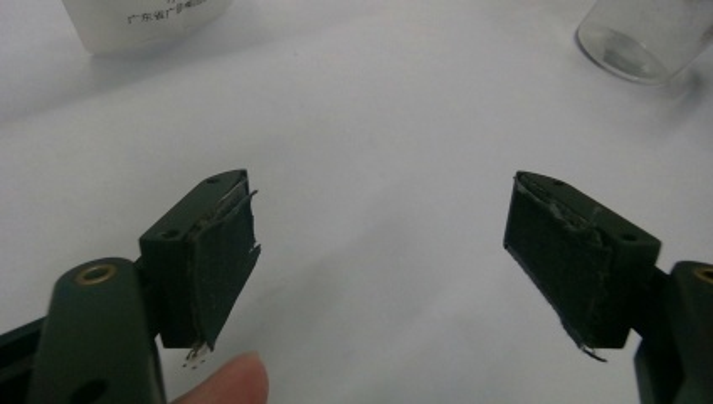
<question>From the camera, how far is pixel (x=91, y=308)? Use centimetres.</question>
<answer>Estimated at 6.0 cm.</answer>
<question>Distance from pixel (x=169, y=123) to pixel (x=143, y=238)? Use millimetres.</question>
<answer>They're about 119 mm apart.</answer>
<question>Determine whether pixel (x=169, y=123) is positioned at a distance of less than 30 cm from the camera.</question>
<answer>Yes.</answer>
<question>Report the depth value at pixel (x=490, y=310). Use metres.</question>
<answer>Pixel (x=490, y=310) sits about 0.151 m away.</answer>
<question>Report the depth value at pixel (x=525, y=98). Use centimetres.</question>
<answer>23.5 cm, roughly.</answer>
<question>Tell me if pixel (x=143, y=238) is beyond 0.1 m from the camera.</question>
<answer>No.</answer>
